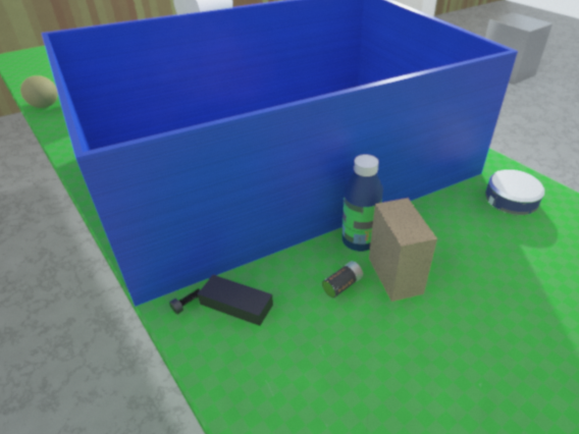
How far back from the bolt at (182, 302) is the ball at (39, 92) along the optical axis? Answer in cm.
39.5 cm.
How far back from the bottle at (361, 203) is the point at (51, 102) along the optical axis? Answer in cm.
40.7 cm.
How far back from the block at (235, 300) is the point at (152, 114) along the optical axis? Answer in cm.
30.3 cm.
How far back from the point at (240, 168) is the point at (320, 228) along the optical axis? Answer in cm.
12.8 cm.
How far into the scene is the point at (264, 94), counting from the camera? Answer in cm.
93.1 cm.
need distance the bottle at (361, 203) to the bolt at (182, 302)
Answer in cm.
25.6 cm.
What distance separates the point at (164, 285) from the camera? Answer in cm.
57.6 cm.
